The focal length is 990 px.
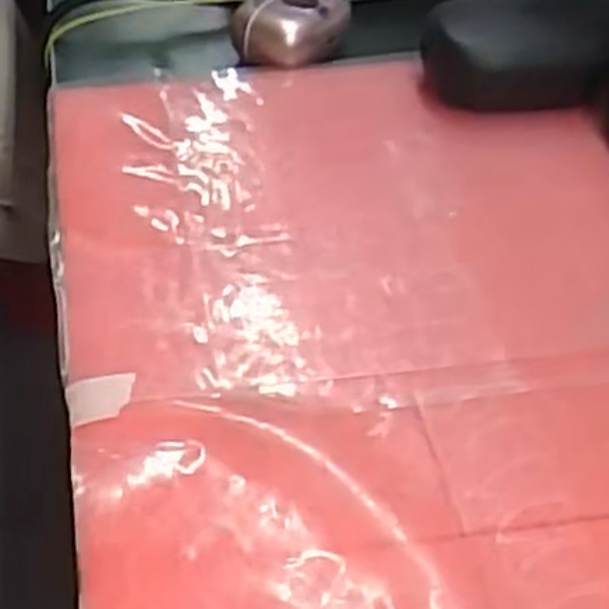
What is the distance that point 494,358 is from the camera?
35.4 cm

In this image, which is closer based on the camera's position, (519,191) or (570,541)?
(570,541)

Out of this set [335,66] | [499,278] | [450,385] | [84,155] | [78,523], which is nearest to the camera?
[78,523]

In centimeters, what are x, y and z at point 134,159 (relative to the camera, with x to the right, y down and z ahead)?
(-7.3, -6.2, 42.7)

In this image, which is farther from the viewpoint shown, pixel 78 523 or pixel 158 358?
pixel 158 358

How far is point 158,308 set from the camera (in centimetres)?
36.4

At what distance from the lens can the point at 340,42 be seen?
1.611ft

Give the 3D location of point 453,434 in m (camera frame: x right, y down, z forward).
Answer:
(0.050, 0.043, 0.330)

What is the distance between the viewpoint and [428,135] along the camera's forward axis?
1.459 feet

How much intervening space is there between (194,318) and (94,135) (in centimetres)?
12.2

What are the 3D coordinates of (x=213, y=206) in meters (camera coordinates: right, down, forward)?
(-0.038, -0.040, 0.412)

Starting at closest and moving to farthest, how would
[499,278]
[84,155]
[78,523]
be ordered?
1. [78,523]
2. [499,278]
3. [84,155]

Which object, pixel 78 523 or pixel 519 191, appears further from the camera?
pixel 519 191

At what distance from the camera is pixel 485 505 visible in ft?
1.012

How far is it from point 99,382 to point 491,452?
0.135 m

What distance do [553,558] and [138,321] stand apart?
165 millimetres

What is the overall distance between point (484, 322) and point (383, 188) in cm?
8.1

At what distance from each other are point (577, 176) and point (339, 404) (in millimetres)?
160

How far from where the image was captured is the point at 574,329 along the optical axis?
36.6 cm

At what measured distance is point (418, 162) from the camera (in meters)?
0.431

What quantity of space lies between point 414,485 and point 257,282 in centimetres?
10.4

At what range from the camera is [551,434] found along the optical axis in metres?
0.330

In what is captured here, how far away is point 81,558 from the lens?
0.295 metres
